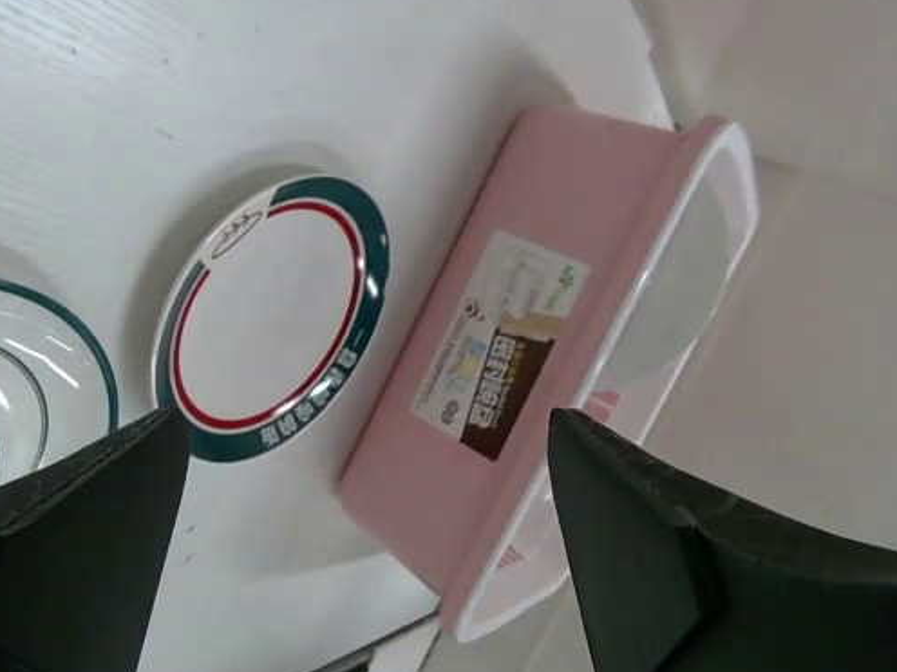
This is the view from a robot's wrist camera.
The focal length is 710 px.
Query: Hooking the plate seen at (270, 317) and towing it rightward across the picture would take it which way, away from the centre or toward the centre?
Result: Toward the centre.
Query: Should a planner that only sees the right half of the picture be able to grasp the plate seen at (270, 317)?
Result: No.
